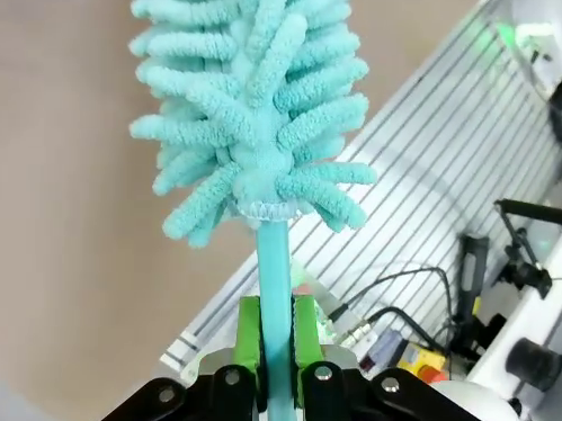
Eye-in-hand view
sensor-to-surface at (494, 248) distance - 75.8 cm.
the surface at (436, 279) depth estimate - 70.7 cm.
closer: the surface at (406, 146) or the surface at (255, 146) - The surface at (255, 146).
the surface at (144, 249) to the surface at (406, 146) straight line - 44.6 cm.
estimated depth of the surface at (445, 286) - 72.0 cm.
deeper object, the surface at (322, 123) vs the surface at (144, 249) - The surface at (144, 249).
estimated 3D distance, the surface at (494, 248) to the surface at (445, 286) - 14.9 cm.
